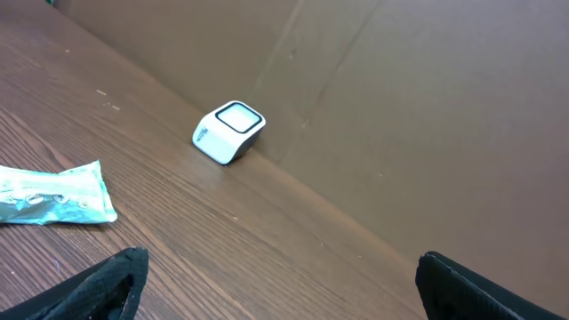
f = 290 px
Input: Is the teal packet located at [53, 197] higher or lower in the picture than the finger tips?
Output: Higher
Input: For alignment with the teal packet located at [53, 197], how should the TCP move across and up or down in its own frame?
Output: 8.3 inches left, then 2.8 inches down
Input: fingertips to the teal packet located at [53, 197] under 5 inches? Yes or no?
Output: No
